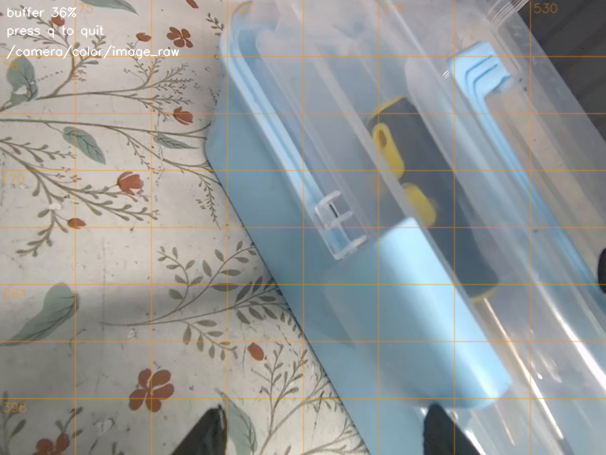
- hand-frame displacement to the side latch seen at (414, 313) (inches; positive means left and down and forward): -1.0, -1.2, 0.4
